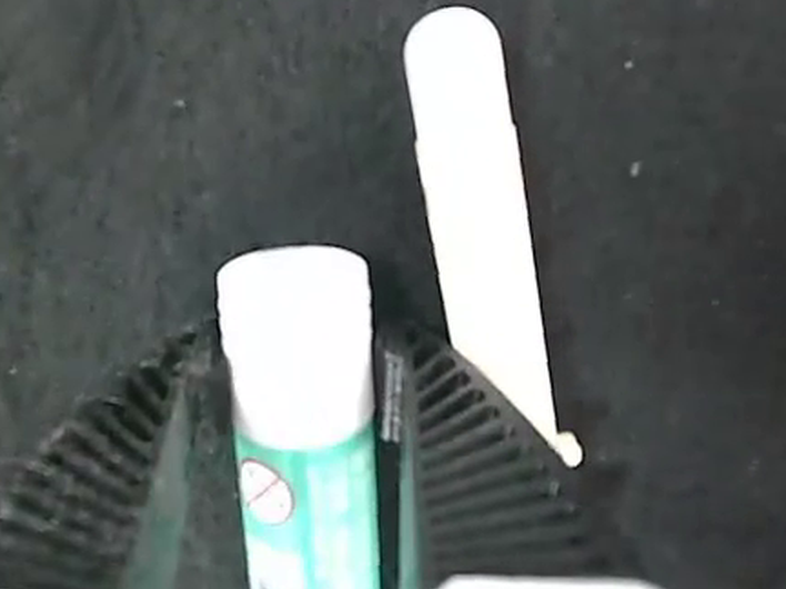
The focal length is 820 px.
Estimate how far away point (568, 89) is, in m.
0.117
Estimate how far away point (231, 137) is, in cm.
12.4
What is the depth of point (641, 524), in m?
0.141
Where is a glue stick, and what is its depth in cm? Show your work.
Location: (319, 371)
Edge pixels: (238, 469), (374, 461)
Span in pixels = √((374 - 238)² + (469 - 461)²) = 136 px
Real span ≈ 2.0 cm
Depth = focal length · real span / span in pixels = 820 · 2.0 / 136 = 12.1 cm
